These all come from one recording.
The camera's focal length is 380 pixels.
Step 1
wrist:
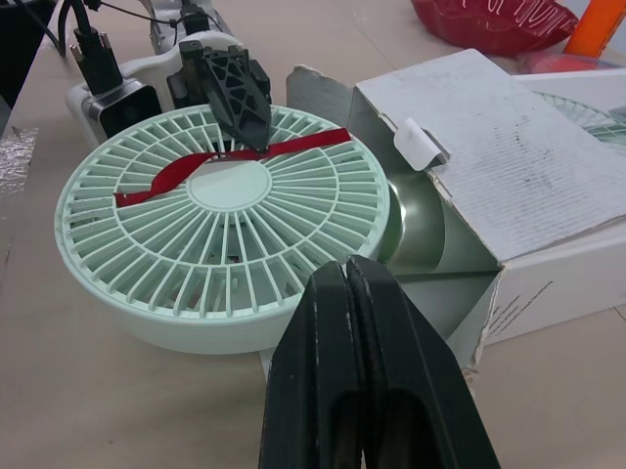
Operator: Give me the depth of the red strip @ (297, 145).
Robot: 17.9 centimeters
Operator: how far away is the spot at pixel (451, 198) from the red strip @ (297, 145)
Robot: 7.3 centimeters
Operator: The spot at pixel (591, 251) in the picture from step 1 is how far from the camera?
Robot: 15.9 centimeters
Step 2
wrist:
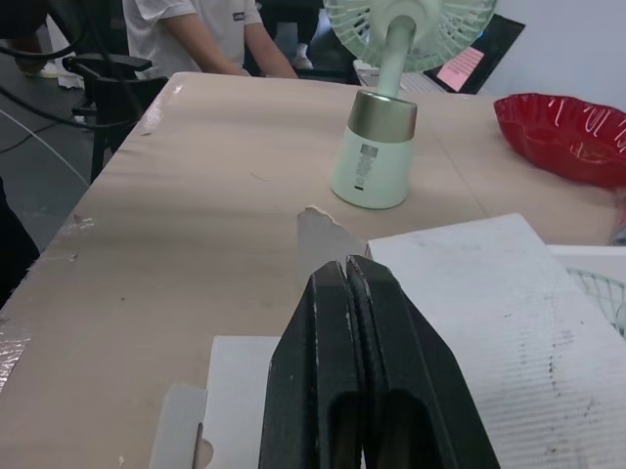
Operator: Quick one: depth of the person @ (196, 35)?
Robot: 98.6 centimeters
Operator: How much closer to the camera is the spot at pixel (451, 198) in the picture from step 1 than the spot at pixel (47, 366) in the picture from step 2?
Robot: 6.4 centimeters
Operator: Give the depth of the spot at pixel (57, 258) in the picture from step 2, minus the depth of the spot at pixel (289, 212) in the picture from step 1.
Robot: 14.3 centimeters
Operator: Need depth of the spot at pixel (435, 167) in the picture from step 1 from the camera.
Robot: 17.4 centimeters
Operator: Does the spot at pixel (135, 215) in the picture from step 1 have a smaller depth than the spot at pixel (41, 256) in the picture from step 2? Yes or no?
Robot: Yes
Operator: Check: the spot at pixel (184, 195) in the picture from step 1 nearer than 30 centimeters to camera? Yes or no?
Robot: Yes
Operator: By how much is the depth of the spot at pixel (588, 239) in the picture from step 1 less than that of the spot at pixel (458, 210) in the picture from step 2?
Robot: 24.2 centimeters
